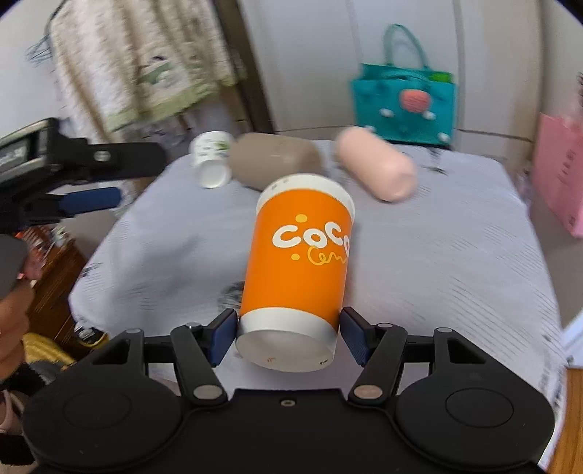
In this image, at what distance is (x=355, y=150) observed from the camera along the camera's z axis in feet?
1.00

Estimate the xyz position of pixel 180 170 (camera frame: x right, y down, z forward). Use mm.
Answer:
(-204, -160, 479)

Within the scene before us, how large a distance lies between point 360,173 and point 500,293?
20.7 centimetres

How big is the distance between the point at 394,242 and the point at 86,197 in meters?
0.29

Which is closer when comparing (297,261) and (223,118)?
(297,261)

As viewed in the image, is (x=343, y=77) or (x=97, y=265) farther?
(x=343, y=77)

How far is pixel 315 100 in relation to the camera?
0.85 m

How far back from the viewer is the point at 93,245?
126.1cm

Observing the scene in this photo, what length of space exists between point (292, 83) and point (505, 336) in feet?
3.11

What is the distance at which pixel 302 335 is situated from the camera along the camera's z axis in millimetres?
121

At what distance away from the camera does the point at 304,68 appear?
0.77m

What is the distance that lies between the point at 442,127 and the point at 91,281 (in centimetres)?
87.8

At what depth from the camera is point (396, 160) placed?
0.27 m

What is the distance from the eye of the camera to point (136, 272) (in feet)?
1.00

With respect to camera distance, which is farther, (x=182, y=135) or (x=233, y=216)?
(x=182, y=135)

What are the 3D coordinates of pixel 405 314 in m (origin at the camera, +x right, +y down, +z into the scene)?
(0.097, 0.050, 0.204)

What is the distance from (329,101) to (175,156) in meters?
0.92

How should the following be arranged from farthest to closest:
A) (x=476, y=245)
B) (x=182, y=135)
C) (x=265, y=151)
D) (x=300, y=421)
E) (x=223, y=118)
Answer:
1. (x=182, y=135)
2. (x=223, y=118)
3. (x=265, y=151)
4. (x=476, y=245)
5. (x=300, y=421)

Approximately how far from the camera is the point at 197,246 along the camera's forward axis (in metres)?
0.31

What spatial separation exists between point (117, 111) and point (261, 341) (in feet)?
2.34

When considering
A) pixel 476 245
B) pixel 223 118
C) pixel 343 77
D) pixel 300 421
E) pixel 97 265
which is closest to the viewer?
pixel 300 421

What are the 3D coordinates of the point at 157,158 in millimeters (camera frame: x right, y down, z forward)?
(-67, -49, 123)

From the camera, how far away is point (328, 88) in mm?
802
